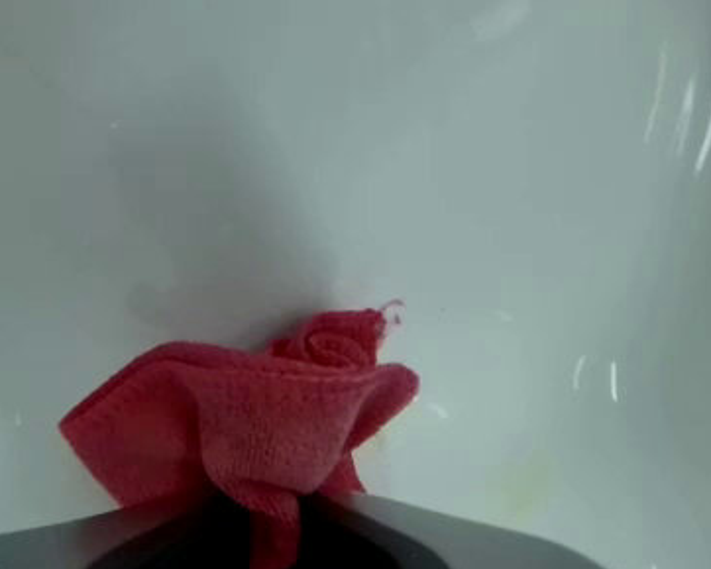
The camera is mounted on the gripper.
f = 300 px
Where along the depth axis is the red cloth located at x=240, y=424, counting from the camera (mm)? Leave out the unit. 72
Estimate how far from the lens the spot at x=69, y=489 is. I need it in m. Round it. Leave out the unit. 0.09
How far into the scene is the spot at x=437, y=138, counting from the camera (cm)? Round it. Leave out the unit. 14
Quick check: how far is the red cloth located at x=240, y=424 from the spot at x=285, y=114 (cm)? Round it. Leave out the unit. 13
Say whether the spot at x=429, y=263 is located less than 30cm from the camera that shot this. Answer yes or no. Yes.
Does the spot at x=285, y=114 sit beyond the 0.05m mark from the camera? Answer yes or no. Yes.
